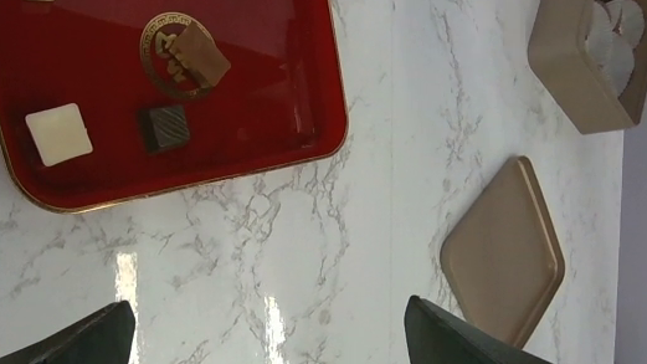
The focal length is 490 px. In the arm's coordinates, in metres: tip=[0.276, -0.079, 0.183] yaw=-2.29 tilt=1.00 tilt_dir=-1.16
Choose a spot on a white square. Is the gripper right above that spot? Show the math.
White square: pixel (58, 129)
Spot straight below the gripper: (108, 277)
Offset right in the image ≈ -0.032 m
Offset up in the image ≈ 0.081 m
Image right, in the arm's axes = (cos(yaw), sin(yaw)) = (cos(-2.29), sin(-2.29)) = (-0.659, -0.752)
Image up, in the arm's axes = (-sin(yaw), cos(yaw)) = (0.752, -0.659)
Move = offset right · image right + offset up · image up = -0.032 · (-0.659, -0.752) + 0.081 · (0.752, -0.659) = (0.082, -0.029) m
Goal = tip + move = (0.276, -0.079) + (0.082, -0.029) = (0.358, -0.108) m
Distance to move = √(0.082² + (-0.029)²) = 0.087 m
Lined up (within 0.02 m)? 0.087 ≥ 0.02, so no
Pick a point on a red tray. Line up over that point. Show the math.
Red tray: pixel (83, 49)
Spot straight below the gripper: (108, 277)
Offset right in the image ≈ -0.015 m
Offset up in the image ≈ 0.133 m
Image right, in the arm's axes = (cos(yaw), sin(yaw)) = (cos(-2.29), sin(-2.29)) = (-0.659, -0.752)
Image up, in the arm's axes = (-sin(yaw), cos(yaw)) = (0.752, -0.659)
Move = offset right · image right + offset up · image up = -0.015 · (-0.659, -0.752) + 0.133 · (0.752, -0.659) = (0.110, -0.076) m
Goal = tip + move = (0.276, -0.079) + (0.110, -0.076) = (0.386, -0.155) m
Distance to move = √(0.110² + (-0.076)²) = 0.134 m
Lined up to begin with (within 0.02 m)? 0.134 ≥ 0.02, so no
